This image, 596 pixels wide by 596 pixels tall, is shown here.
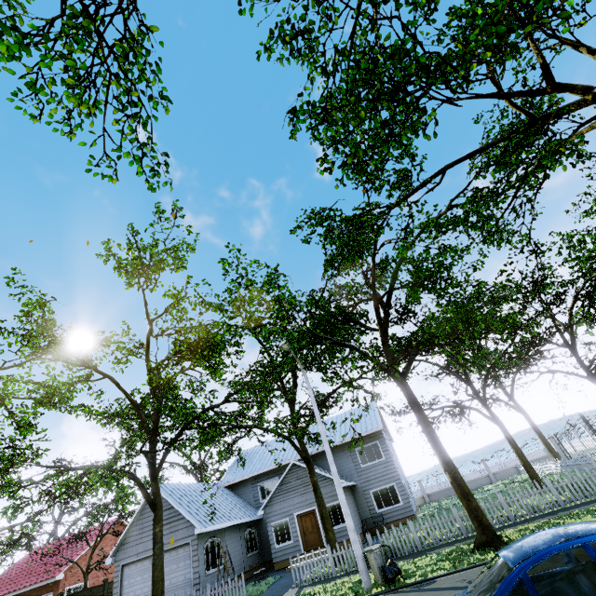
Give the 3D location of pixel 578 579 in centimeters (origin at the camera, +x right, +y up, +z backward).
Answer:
(399, -401, -424)

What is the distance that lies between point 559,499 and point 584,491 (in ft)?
4.05

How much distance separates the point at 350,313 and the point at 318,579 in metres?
12.8

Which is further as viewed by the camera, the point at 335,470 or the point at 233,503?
the point at 233,503

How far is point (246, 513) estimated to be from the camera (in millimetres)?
22891

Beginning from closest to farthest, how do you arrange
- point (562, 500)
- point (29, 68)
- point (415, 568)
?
point (29, 68) → point (415, 568) → point (562, 500)

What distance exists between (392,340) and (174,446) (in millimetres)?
12878

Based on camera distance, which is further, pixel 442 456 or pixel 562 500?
pixel 562 500

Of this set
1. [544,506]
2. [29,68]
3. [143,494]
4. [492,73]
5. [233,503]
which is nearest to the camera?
[29,68]

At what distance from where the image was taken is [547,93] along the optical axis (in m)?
4.34

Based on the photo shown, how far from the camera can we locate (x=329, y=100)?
914 cm

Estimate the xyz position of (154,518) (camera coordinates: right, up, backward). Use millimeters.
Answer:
(-7076, -10832, -14656)

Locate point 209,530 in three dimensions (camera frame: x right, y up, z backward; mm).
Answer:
(-5428, -14181, -18188)

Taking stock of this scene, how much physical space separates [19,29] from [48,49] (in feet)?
2.28

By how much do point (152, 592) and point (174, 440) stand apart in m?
6.03

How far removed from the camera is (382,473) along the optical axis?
902 inches

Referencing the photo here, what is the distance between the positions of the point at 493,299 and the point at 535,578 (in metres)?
15.2

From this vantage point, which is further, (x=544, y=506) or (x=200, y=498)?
(x=200, y=498)

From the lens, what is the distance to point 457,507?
832 inches

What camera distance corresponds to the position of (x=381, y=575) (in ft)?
33.2

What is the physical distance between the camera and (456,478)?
36.8 feet

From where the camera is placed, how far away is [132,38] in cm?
445

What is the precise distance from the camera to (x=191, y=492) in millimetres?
21688
